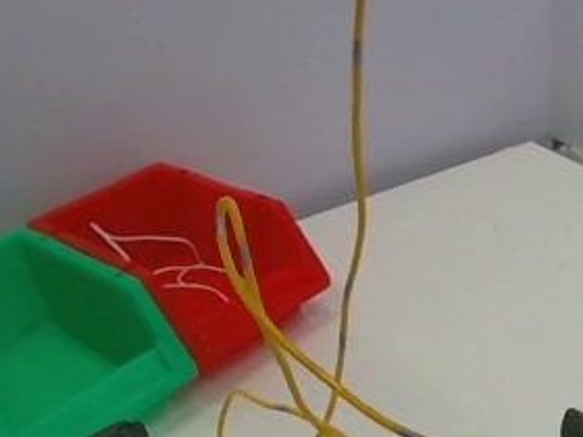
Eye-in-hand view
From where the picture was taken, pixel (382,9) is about 28.0 inches away.
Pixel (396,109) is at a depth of 29.7 inches.
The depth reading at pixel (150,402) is 19.1 inches.
